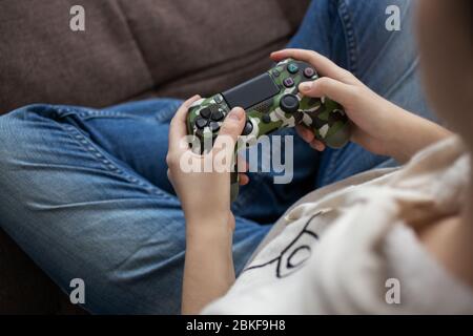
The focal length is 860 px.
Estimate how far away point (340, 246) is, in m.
0.600
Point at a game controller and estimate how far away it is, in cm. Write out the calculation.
Position in the image: (271, 109)
Endpoints: (187, 116), (338, 105)
Size in pixels = sqrt((338 - 187)^2 + (116 - 105)^2) = 151 px
True size: about 14.5 cm
Distance from the camera = focal length * true size / size in pixels = 860 * 14.5 / 151 = 82.6 cm
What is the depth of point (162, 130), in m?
0.976
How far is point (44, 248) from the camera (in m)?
0.868
